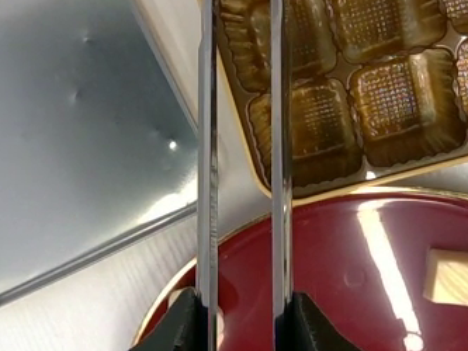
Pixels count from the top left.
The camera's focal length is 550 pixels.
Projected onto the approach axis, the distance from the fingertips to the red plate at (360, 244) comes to 10.3 cm.
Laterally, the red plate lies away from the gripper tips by 5.9 cm right.
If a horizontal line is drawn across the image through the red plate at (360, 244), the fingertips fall below it.
